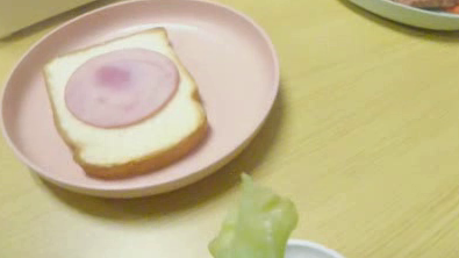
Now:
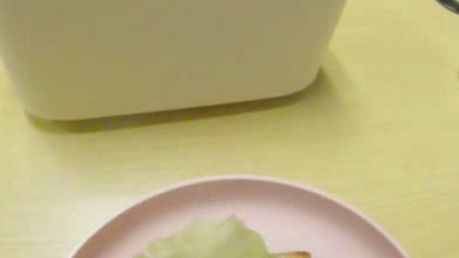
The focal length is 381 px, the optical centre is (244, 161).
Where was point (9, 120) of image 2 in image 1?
out of view
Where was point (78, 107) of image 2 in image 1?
[20, 21]
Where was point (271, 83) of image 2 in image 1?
out of view
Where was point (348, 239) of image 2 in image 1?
[188, 18]
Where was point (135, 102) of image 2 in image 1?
[52, 8]
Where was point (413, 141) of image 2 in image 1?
out of view
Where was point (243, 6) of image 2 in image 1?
out of view
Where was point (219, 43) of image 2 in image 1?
out of view
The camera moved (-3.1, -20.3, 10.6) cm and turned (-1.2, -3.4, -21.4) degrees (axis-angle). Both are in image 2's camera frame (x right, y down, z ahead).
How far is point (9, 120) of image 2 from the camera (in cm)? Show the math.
In image 1: out of view, so can't triangulate
Estimated depth ≈ 23.4 cm
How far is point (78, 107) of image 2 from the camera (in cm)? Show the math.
In image 1: (20, 21)
Lens distortion: too large to triangulate
Estimated depth ≈ 21.6 cm
